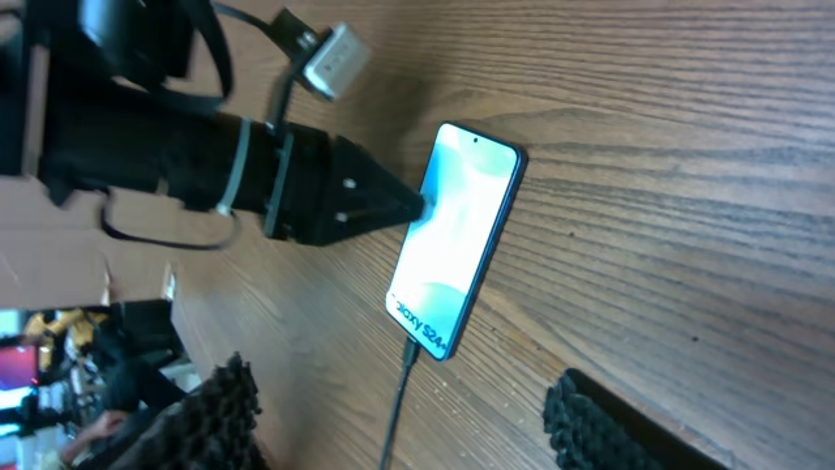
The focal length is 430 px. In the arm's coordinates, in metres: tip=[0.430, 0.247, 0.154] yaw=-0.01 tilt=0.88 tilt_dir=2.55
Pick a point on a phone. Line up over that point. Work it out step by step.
Phone: at (476, 163)
Going straight down, the gripper lands at: (648, 305)
Offset right in the picture ≈ -0.100 m
Offset up in the picture ≈ 0.081 m
Picture right, in the arm's axes = (cos(yaw), sin(yaw)) = (cos(-0.01), sin(-0.01)) = (1.000, -0.010)
Picture up, in the arm's axes = (-sin(yaw), cos(yaw)) = (0.010, 1.000)
Move = offset right × picture right + offset up × picture up = -0.100 × (1.000, -0.010) + 0.081 × (0.010, 1.000) = (-0.099, 0.082) m
New position = tip + move = (0.430, 0.247) + (-0.099, 0.082) = (0.331, 0.329) m
Length of the move = √((-0.099)² + 0.082²) = 0.129 m
Lined up already (within 0.02 m)? 0.129 ≥ 0.02, so no
